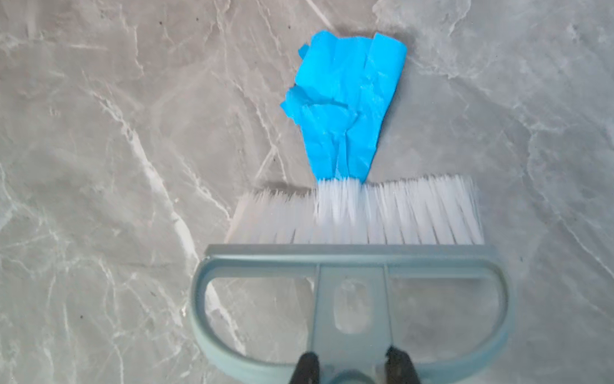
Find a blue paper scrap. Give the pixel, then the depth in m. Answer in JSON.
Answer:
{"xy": [344, 106], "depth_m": 0.181}

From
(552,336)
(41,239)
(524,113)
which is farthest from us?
(41,239)

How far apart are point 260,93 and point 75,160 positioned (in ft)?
0.355

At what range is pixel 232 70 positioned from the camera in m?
0.213

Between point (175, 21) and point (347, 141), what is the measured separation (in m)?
0.137

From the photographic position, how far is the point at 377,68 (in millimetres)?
179

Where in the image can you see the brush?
[353,280]

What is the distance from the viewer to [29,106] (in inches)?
9.60

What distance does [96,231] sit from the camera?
0.207m

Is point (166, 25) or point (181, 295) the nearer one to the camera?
point (181, 295)

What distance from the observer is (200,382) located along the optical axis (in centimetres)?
17.2

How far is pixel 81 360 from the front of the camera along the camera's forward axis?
0.623 ft

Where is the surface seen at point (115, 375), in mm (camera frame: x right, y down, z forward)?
(-82, 74, 184)

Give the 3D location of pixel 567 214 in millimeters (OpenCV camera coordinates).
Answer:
(110, 9, 147)

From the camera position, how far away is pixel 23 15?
27.0 cm

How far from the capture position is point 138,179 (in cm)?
20.9

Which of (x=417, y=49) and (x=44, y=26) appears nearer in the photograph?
(x=417, y=49)

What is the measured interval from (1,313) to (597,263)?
0.894ft

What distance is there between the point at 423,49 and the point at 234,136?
0.108m
